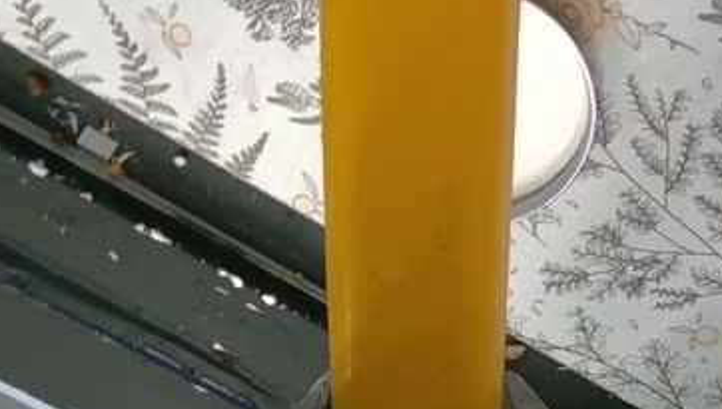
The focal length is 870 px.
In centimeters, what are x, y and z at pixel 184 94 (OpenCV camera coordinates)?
(-6.1, -3.8, 31.0)

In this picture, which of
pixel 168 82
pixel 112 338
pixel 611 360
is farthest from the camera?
pixel 112 338

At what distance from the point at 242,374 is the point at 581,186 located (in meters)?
0.169

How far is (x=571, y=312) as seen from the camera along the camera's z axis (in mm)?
324

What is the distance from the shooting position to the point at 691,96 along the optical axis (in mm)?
274

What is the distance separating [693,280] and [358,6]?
0.250 metres

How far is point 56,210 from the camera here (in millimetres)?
347

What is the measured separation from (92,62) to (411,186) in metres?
0.238

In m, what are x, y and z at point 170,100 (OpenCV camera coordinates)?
(-0.066, -0.036, 0.313)

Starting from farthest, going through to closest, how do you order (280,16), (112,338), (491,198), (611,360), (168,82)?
1. (112,338)
2. (611,360)
3. (168,82)
4. (280,16)
5. (491,198)

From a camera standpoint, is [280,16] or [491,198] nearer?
[491,198]

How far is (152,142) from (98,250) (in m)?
0.050

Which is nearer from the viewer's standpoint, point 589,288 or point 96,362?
point 589,288

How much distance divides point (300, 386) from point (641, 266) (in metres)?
0.152

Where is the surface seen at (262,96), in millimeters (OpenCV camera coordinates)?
(-33, -36, 305)

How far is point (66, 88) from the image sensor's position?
1.113 feet

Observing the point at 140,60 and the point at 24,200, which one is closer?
the point at 140,60

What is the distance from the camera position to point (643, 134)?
11.16 inches

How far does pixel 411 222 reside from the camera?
0.099 m

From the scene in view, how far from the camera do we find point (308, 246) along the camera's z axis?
35.1 cm

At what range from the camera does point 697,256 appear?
302 millimetres

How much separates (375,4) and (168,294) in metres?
0.282

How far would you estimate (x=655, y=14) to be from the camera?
264mm
